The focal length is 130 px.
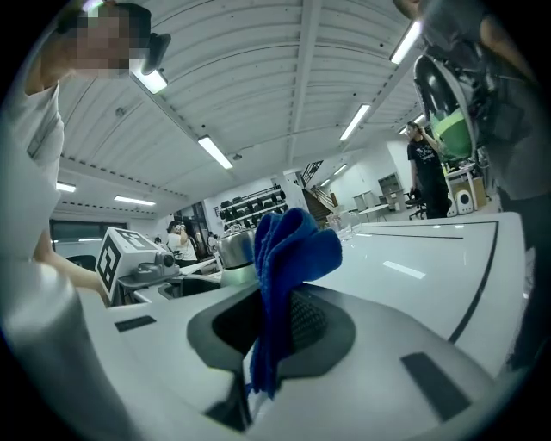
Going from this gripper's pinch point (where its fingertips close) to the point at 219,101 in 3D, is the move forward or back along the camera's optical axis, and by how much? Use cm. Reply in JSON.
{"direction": "forward", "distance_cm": 130.2}

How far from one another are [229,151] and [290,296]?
320.6 cm

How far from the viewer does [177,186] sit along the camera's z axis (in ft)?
10.237

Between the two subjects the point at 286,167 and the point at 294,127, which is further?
the point at 286,167

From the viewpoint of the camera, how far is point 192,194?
3946 mm

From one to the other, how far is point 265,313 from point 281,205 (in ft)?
11.270

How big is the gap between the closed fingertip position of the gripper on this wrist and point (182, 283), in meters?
0.133

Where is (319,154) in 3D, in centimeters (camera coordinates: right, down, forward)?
(144.9, -206.9, 393.4)

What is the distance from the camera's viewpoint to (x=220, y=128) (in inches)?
76.73

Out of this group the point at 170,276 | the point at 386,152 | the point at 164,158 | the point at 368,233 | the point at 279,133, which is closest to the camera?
the point at 170,276

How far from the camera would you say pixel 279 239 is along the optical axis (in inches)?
3.68

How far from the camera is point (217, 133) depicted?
2.031 metres

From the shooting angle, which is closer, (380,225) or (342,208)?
(380,225)

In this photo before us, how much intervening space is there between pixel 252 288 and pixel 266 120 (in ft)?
9.082

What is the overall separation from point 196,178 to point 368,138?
18.348ft

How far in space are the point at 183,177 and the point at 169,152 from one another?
43.13 inches

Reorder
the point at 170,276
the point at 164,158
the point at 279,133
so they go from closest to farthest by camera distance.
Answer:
1. the point at 170,276
2. the point at 164,158
3. the point at 279,133

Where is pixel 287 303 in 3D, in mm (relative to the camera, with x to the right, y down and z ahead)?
(8, 64, 85)

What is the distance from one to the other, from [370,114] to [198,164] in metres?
4.186

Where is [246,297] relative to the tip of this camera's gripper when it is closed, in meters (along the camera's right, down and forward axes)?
(-0.014, 0.004, -0.024)

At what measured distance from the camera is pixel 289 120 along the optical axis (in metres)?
2.275

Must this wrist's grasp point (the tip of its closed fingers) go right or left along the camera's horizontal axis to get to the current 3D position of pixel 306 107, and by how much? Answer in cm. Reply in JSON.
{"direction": "right", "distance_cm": 59.2}

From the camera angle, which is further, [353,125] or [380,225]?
[353,125]

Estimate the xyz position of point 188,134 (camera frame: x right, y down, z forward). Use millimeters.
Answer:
(-1342, -1269, 1580)

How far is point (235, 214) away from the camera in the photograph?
3.575 metres

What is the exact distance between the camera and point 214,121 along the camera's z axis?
173.0 cm

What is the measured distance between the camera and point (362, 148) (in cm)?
393.9
